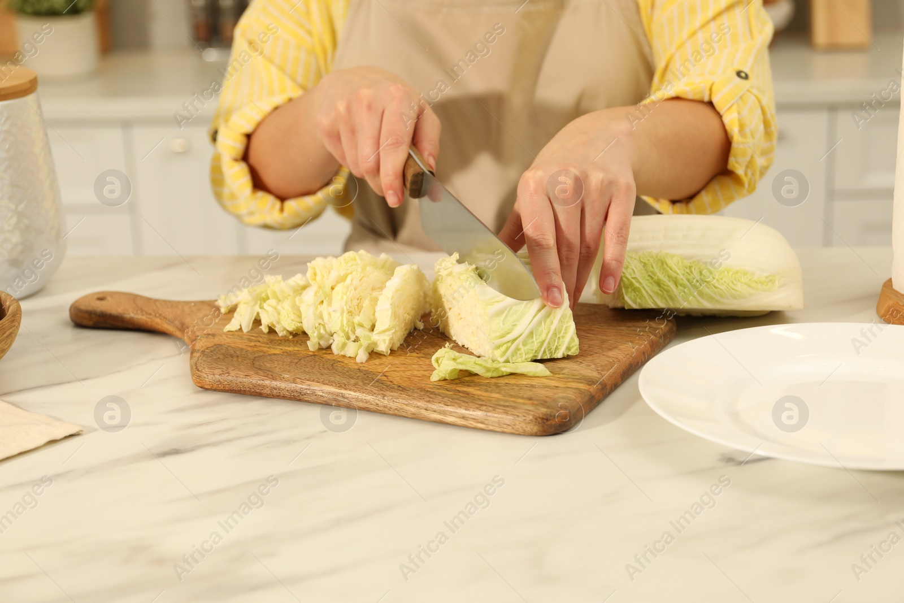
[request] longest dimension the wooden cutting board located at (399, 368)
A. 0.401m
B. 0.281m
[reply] A
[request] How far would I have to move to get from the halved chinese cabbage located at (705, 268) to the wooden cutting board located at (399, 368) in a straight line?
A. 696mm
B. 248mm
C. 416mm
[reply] B
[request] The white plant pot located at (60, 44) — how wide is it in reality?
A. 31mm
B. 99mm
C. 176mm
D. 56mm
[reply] B
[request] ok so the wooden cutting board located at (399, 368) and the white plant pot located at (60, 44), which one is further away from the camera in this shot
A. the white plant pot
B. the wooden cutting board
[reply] A
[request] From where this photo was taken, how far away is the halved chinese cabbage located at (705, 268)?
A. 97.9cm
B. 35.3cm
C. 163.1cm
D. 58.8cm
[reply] A
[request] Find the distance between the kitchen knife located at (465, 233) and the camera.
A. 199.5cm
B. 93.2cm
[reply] B
